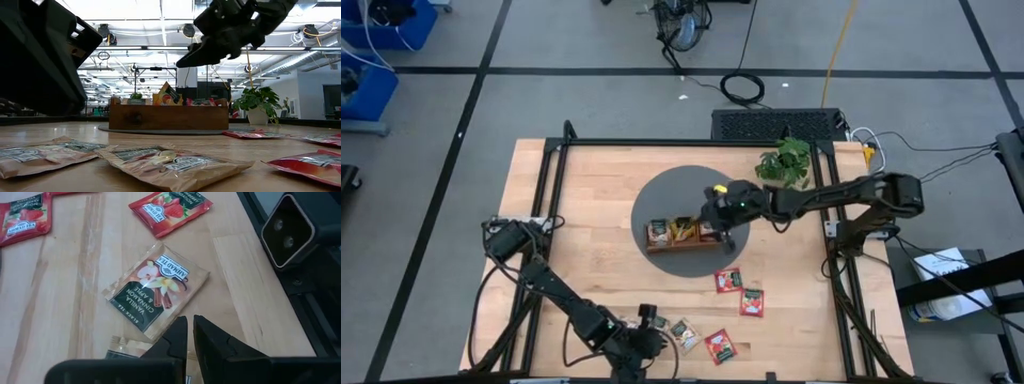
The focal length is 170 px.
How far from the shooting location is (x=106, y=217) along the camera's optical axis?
19.9 cm

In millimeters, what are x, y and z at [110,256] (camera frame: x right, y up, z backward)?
(-61, 33, -172)

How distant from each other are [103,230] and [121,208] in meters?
0.038

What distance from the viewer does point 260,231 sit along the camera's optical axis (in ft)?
0.545

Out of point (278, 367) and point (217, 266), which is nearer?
point (278, 367)

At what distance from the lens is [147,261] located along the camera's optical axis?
0.526ft

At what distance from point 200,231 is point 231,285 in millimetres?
66

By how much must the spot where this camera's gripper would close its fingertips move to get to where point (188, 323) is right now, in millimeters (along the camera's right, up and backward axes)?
(3, -7, -25)

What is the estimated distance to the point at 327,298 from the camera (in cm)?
12.3

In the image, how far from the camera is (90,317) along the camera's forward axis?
0.477ft

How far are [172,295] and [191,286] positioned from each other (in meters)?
0.019

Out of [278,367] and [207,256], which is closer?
[278,367]

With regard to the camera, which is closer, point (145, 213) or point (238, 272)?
point (238, 272)

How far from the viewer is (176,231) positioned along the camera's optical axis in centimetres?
17.9

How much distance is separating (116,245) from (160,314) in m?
0.090

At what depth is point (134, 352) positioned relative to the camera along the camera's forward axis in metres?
0.127

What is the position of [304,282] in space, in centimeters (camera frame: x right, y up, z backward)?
(10.6, 0.6, -13.6)

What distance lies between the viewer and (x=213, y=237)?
0.558 ft

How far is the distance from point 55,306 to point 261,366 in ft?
0.557

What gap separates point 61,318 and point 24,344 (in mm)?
33

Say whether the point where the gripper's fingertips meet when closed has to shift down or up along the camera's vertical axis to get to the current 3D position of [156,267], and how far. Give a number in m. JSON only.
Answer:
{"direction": "up", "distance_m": 0.039}

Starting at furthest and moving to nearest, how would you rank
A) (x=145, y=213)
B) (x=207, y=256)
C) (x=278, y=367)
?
1. (x=145, y=213)
2. (x=207, y=256)
3. (x=278, y=367)

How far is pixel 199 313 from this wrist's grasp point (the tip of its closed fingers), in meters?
0.030

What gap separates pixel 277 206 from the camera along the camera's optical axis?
0.130 metres

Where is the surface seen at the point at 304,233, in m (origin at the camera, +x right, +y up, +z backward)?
(0.085, 0.036, -0.110)

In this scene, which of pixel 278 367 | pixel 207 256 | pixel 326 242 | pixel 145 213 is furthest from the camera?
pixel 145 213

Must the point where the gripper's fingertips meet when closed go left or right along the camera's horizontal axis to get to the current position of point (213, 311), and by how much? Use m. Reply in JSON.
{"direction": "right", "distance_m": 0.023}
